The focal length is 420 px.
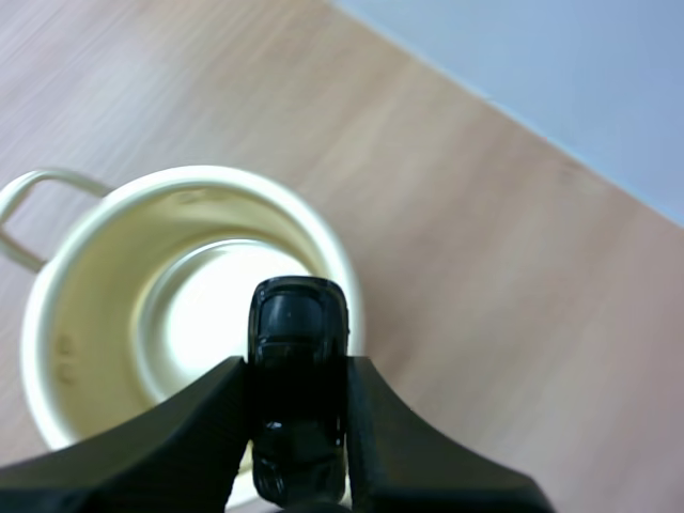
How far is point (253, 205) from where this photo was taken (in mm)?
212

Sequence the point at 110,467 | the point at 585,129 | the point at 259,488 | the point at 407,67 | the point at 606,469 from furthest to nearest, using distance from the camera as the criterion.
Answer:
the point at 407,67, the point at 585,129, the point at 606,469, the point at 259,488, the point at 110,467

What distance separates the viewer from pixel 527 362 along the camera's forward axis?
0.250 metres

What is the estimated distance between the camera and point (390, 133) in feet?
0.942

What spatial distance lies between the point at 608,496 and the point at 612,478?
0.033 feet

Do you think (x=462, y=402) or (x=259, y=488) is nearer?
(x=259, y=488)

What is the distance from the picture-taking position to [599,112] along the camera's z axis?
249mm

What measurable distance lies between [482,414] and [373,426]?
0.198 metres

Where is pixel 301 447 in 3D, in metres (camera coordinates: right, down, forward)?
(-0.012, 0.050, 0.111)

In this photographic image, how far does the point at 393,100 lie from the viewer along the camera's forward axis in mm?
292

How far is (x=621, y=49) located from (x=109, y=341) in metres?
0.334

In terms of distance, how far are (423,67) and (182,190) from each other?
19.2 cm

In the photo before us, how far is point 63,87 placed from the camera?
0.315 metres

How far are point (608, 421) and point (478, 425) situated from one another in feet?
0.248

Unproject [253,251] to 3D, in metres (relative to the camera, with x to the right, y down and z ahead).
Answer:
(-0.058, -0.006, 0.265)

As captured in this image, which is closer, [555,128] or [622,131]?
[622,131]

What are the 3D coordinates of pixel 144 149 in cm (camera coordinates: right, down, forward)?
(-14.5, -8.1, 29.8)

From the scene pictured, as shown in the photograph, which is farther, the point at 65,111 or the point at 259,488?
the point at 65,111

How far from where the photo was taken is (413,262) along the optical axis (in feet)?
0.879

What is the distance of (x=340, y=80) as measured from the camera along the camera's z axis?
29.8 cm

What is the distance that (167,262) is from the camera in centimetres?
26.0

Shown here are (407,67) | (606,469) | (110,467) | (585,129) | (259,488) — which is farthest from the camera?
(407,67)

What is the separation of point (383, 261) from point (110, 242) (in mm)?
158
